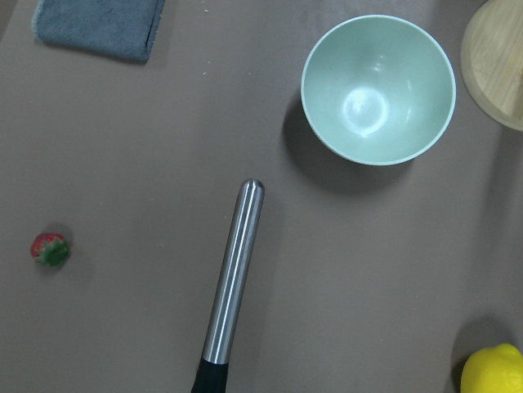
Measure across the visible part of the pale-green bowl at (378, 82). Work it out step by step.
Real size ~ 13.3 cm
Edges: (301, 90), (455, 90)
Size in pixels = 455 - 301 = 154 px
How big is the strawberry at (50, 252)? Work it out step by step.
Real size ~ 3.0 cm
Edges: (50, 233), (50, 265)
Size in pixels = 265 - 233 = 32 px
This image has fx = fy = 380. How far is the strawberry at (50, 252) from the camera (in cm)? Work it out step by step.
Distance = focal length * real size / size in pixels = 380 * 3.0 / 32 = 35.6 cm
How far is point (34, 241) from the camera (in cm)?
35.4
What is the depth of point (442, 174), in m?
0.38
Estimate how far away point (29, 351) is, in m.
0.37
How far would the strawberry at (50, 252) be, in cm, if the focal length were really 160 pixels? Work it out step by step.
Distance = focal length * real size / size in pixels = 160 * 3.0 / 32 = 15.0 cm
